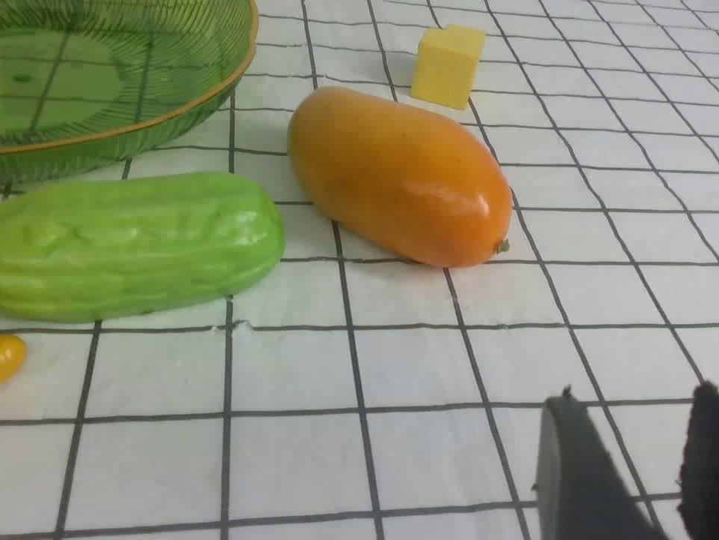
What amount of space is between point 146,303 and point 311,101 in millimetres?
122

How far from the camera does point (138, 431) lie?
234 millimetres

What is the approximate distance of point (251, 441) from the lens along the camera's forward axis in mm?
236

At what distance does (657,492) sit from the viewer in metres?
0.24

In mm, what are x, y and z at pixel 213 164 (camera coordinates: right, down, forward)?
(-73, -52, 341)

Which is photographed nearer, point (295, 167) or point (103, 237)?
point (103, 237)

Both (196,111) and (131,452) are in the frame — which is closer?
(131,452)

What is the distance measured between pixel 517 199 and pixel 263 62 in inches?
7.06

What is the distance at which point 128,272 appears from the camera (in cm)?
24.3

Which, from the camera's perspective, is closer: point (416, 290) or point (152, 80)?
point (416, 290)

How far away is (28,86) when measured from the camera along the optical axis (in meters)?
0.37

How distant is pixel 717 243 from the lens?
0.34 meters

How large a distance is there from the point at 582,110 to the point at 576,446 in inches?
14.51

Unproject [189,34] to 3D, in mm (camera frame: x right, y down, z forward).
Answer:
(-104, -144, 422)

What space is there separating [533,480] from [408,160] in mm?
130

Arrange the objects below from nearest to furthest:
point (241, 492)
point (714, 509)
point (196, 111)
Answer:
point (714, 509)
point (241, 492)
point (196, 111)

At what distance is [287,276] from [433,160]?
0.08 metres

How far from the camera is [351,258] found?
30.6cm

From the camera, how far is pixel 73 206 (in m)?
0.24

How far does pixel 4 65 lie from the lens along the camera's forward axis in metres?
0.38

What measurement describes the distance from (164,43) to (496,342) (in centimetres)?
27.7

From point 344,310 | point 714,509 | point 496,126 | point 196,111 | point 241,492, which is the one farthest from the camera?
point 496,126

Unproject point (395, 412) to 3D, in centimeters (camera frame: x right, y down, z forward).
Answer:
(1.3, 5.3, 25.0)
